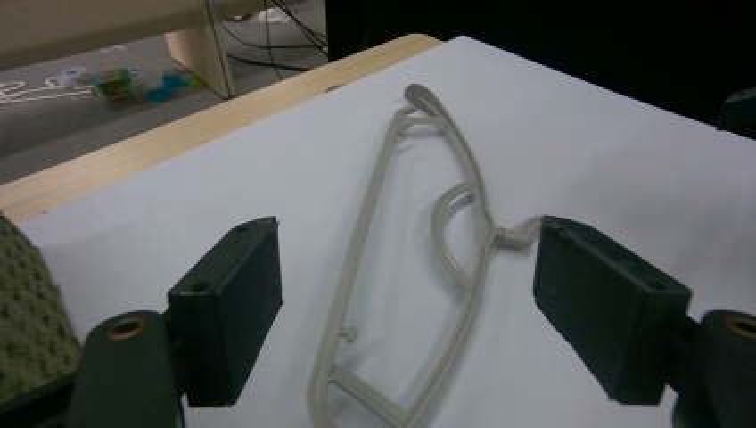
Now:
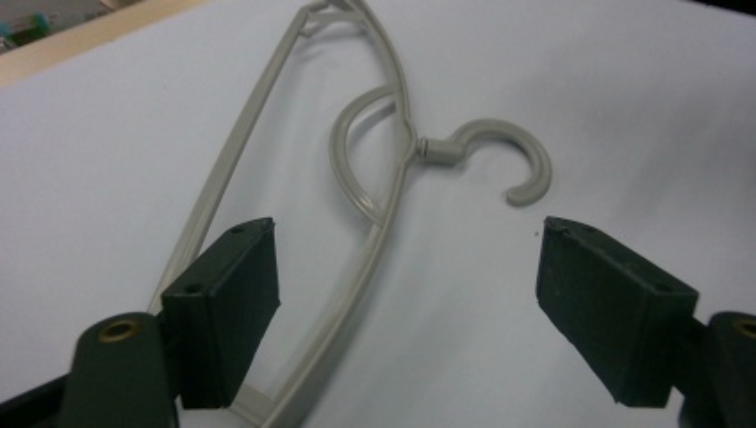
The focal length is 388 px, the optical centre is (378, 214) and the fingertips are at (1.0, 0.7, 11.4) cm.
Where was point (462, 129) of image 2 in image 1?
[528, 221]
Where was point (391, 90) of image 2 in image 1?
[474, 184]
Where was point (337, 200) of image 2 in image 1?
[435, 269]
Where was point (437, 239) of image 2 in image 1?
[512, 307]
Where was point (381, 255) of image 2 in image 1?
[474, 315]
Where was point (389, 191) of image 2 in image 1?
[476, 265]
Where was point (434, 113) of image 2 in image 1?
[503, 205]
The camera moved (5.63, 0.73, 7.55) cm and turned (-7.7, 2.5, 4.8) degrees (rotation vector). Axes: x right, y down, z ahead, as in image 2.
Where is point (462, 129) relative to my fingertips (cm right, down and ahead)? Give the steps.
Same point in image 1: (528, 221)
Lens distortion: small
With the camera's turn undone = (528, 221) rotated by (7.7, -2.5, -4.8) degrees = (508, 157)
Shift in x = 508 - 462 = 46 px
Pixels from centre = 508 - 378 = 130 px
Depth = (focal length × move right - pixels from centre × move ahead) / shift = (388 × 5.63 - 130 × 7.55) / 46 = (2184.44 - 981.5) / 46 = 1202.94 / 46 = 26.2 cm
Right of the camera = (x - centre x) × depth / focal length = (462 - 378) × 26.2 / 388 = 5.7 cm
Down from the camera = (y - centre y) × depth / focal length = (129 - 214) × 26.2 / 388 = -5.7 cm
Offset = (right, down, depth) - fingertips = (5.7, -5.7, 26.2) - (1.0, 0.7, 11.4) = (4.7, -6.4, 14.8) cm
Is that point where the fingertips would close? no
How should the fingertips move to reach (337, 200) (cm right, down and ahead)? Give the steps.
Same point in image 1: (435, 269)
Lens distortion: small
With the camera's turn undone = (435, 269) rotated by (7.7, -2.5, -4.8) degrees = (420, 212)
Shift in x = 420 - 337 = 83 px
Pixels from centre = 420 - 378 = 42 px
Depth = (focal length × move right - pixels from centre × move ahead) / shift = (388 × 5.63 - 42 × 7.55) / 83 = (2184.44 - 317.1) / 83 = 1867.34 / 83 = 22.5 cm
Right of the camera = (x - centre x) × depth / focal length = (337 - 378) × 22.5 / 388 = -2.4 cm
Down from the camera = (y - centre y) × depth / focal length = (200 - 214) × 22.5 / 388 = -0.8 cm
Offset = (right, down, depth) - fingertips = (-2.4, -0.8, 22.5) - (1.0, 0.7, 11.4) = (-3.4, -1.5, 11.1) cm
Is that point where the fingertips would close? no
